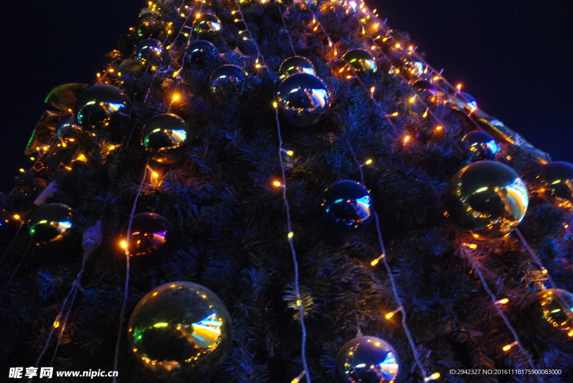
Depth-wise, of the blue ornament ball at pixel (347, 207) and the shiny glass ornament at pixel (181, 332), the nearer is the shiny glass ornament.
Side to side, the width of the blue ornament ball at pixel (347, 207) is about 122 millimetres.
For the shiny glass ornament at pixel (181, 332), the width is 182 millimetres.
